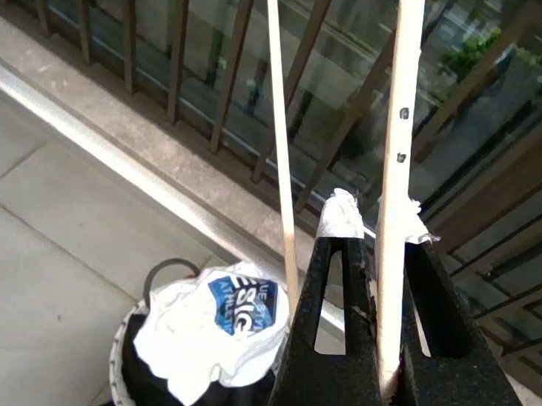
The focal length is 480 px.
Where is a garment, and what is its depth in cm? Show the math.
Position in the image: (214, 324)
Edges: (192, 278), (234, 386)
Span in the image = √((234 − 192)² + (386 − 278)²) = 116 px
True span ≈ 22.9 cm
Distance = focal length × true span / span in the image = 480 × 22.9 / 116 = 94.8 cm
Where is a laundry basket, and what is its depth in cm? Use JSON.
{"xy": [127, 395], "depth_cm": 95.5}
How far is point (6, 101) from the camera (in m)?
1.42
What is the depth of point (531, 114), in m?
0.72
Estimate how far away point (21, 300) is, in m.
1.24
